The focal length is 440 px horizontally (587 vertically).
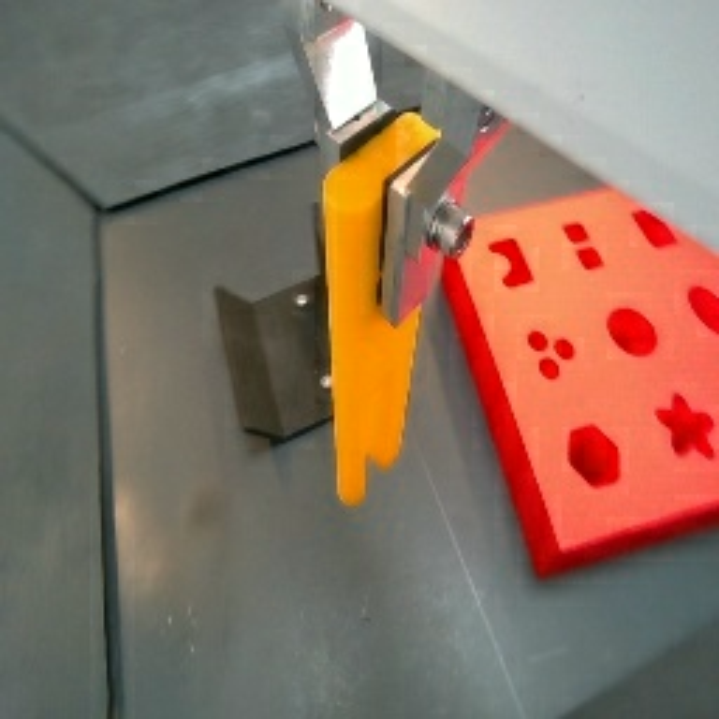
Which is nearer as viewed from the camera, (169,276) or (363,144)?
(363,144)

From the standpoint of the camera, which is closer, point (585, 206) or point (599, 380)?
point (599, 380)

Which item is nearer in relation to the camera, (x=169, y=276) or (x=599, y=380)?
(x=599, y=380)

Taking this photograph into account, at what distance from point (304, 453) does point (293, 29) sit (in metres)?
0.281

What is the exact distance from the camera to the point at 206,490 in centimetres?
35.5

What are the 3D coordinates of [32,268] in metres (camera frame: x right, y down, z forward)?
(-0.299, -0.066, 0.408)

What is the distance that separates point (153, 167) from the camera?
0.509 m

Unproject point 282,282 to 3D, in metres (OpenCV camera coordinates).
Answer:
(-0.070, -0.061, 0.450)

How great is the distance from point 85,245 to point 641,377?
53.2 cm

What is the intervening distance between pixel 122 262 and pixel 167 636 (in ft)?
0.997

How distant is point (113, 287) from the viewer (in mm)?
456

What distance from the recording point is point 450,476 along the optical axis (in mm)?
350

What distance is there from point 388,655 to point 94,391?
0.300 meters

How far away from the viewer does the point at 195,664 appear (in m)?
0.299

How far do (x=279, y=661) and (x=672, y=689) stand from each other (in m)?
0.244

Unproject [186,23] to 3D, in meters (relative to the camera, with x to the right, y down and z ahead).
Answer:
(-0.190, -0.294, 0.504)

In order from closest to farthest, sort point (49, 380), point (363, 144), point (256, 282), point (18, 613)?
1. point (363, 144)
2. point (18, 613)
3. point (49, 380)
4. point (256, 282)

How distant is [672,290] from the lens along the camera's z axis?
0.358 m

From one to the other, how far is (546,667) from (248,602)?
20.6 cm

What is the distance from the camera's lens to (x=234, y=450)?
369mm

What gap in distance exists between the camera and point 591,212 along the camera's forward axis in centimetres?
40.3

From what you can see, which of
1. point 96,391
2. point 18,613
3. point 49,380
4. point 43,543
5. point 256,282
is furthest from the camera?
point 256,282

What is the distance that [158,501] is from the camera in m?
0.352
